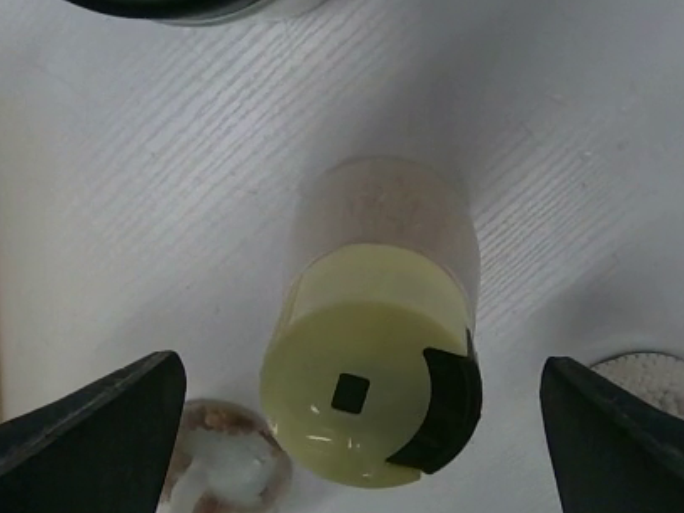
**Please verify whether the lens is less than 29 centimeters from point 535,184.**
yes

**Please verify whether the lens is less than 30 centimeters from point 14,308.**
yes

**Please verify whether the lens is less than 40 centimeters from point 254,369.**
yes

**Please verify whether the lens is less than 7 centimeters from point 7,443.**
no

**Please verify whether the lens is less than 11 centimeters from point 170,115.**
no

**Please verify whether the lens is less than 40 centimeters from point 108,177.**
yes

